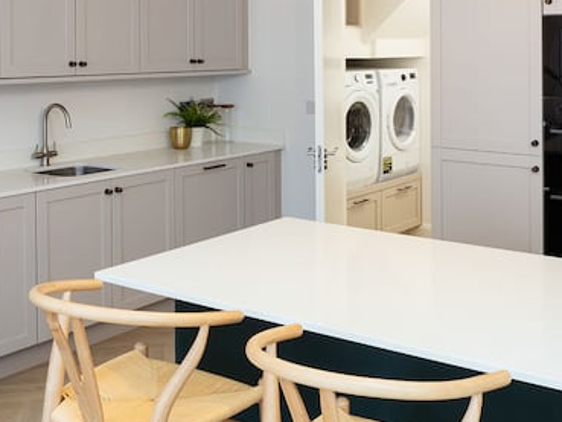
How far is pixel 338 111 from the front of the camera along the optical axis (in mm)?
5151

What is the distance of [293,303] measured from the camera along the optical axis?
2176 mm

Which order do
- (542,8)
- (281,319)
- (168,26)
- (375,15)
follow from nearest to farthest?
(281,319)
(542,8)
(168,26)
(375,15)

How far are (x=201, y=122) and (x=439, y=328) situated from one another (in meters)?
3.78

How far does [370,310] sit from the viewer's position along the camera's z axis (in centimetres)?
212

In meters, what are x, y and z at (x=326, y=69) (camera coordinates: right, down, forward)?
(0.25, -0.77, 4.76)

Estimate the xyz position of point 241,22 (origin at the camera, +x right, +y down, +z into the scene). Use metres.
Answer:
(-0.24, -1.19, 5.55)

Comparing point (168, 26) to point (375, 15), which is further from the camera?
point (375, 15)

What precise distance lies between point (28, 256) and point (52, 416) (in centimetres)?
214

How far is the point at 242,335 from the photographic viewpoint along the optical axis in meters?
2.54

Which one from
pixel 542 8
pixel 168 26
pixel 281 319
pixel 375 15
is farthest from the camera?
pixel 375 15

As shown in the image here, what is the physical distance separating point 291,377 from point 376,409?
77 centimetres

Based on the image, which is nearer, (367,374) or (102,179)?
(367,374)

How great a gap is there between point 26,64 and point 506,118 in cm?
232

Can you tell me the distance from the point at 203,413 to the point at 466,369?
627mm

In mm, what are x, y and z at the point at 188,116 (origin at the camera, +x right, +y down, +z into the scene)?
(-570, -590, 5534)

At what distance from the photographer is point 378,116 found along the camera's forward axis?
6.35 meters

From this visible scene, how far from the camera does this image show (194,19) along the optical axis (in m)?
5.22

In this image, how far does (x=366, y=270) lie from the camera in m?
2.50

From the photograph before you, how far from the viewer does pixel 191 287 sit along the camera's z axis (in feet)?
7.75

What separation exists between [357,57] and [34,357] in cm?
307

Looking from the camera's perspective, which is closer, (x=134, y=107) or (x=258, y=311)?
(x=258, y=311)

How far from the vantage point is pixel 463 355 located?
1.80 meters
